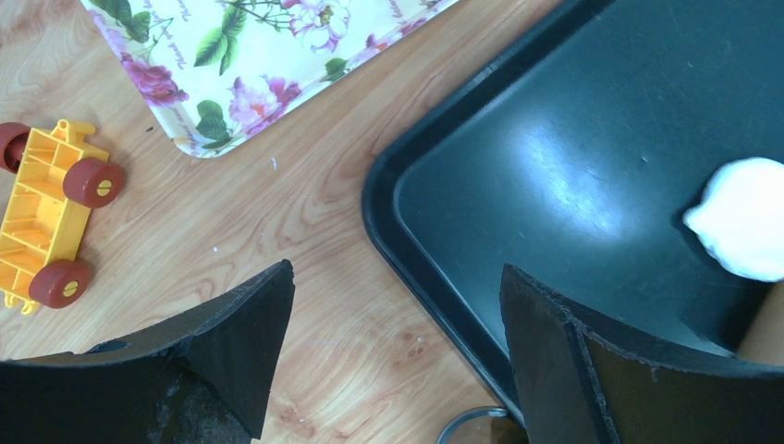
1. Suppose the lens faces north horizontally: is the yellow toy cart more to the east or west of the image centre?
west
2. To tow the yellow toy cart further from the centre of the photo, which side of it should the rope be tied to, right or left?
left
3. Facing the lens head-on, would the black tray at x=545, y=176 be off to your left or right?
left
